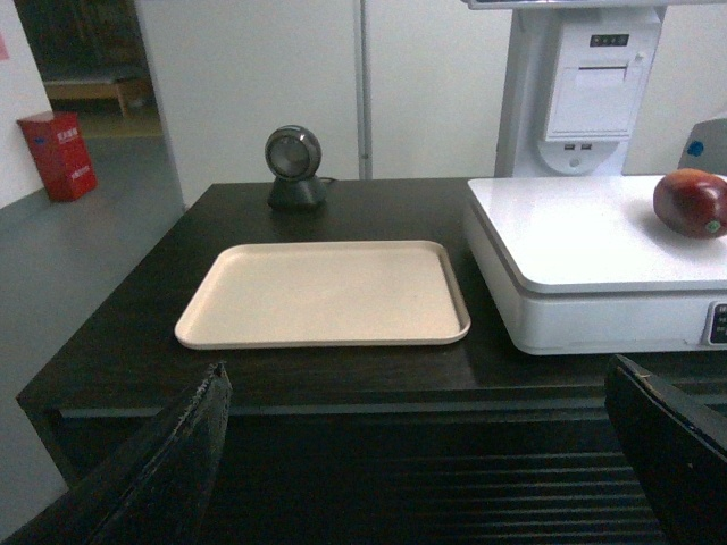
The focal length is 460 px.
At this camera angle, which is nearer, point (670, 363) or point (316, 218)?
point (670, 363)

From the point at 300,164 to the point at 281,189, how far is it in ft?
0.177

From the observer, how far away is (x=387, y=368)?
420mm

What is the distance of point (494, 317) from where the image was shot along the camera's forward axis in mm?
481

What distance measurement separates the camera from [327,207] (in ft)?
2.553

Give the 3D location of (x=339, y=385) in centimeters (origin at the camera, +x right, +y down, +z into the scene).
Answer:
(-3.3, 9.2, 40.2)

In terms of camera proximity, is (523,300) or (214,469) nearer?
(214,469)

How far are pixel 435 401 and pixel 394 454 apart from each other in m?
0.068

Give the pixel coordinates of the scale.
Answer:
(581, 243)

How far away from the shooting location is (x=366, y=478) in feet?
1.408

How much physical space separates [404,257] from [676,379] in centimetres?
32.7

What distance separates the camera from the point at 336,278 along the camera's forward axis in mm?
564

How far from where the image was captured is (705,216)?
40.7cm

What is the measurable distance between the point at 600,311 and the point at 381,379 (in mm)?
195

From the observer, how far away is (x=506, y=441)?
0.412 metres

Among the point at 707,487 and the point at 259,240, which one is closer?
the point at 707,487

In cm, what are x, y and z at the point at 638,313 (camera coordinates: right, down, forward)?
(22.1, 2.8, 38.5)

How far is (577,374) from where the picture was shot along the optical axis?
0.404 m
